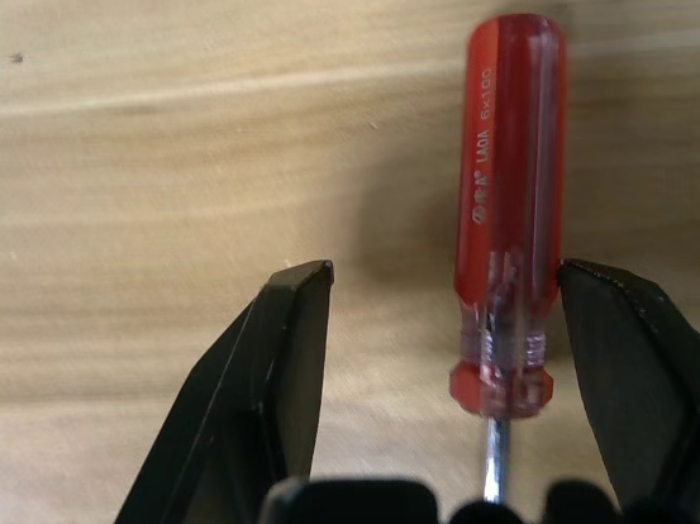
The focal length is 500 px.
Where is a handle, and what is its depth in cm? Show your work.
Position in the image: (512, 220)
Edges: (500, 417), (518, 15)
Size in pixels = sqrt((518 - 500)^2 + (417 - 15)^2) = 402 px
Actual size: about 8.5 cm
Distance from the camera = focal length * actual size / size in pixels = 500 * 8.5 / 402 = 10.6 cm
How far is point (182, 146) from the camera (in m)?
0.14
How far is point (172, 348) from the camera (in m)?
0.14
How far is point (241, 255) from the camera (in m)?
0.14
